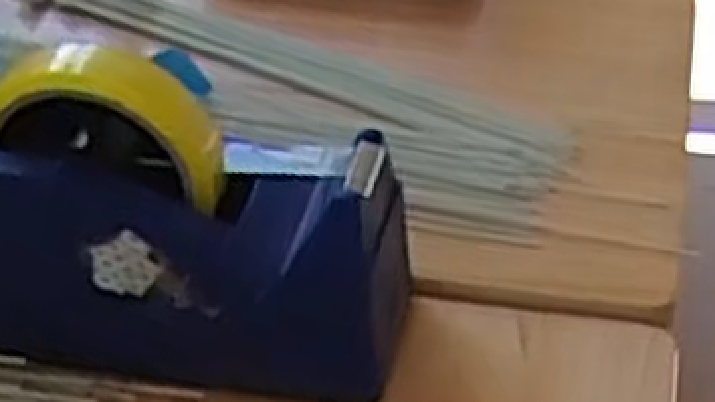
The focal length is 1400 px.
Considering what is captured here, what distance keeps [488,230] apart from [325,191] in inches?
5.19

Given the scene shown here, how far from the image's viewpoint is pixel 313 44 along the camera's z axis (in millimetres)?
742

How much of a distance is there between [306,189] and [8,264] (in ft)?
0.396

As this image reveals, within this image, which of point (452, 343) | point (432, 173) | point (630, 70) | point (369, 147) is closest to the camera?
point (369, 147)

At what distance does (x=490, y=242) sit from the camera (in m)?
0.624

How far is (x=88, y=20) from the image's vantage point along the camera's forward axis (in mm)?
771

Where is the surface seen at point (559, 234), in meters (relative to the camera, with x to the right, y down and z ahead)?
(0.090, 0.015, 0.623)

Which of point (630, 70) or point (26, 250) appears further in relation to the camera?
point (630, 70)

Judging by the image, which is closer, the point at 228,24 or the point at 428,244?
the point at 428,244

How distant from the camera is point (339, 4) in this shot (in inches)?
30.37

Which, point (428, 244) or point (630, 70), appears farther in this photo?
point (630, 70)

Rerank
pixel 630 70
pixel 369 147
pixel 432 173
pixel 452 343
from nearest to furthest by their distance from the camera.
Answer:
pixel 369 147 < pixel 452 343 < pixel 432 173 < pixel 630 70

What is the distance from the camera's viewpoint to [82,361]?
573 mm

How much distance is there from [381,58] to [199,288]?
0.756ft

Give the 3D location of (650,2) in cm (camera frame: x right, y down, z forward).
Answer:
(16.0, -10.8, 75.1)

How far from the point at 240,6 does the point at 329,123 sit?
128 millimetres

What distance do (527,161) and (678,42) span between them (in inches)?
5.10

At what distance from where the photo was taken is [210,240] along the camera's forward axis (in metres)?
0.530

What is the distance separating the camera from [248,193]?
1.745ft

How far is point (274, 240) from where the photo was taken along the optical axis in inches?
20.88

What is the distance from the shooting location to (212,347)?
1.813 feet

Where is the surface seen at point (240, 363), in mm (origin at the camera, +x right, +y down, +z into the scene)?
(-45, 63, 552)

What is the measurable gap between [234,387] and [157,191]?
0.084 m
